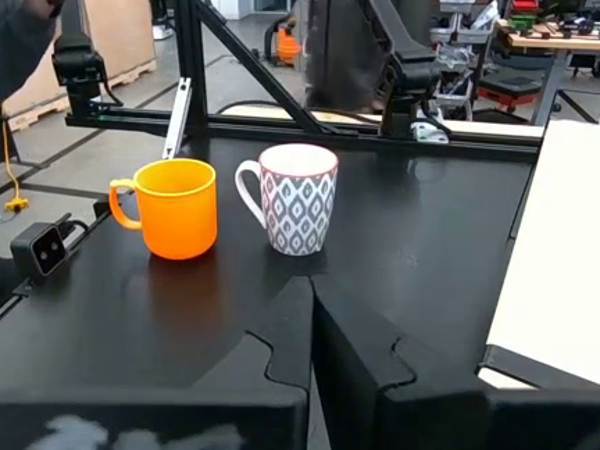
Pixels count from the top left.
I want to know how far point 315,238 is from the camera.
19.4 in.
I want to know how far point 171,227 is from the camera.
17.7 in.
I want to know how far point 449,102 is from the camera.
81.7 in.
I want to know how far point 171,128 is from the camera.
28.5 in.
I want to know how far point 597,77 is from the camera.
139.2 in.
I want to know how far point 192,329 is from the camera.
15.7 in.
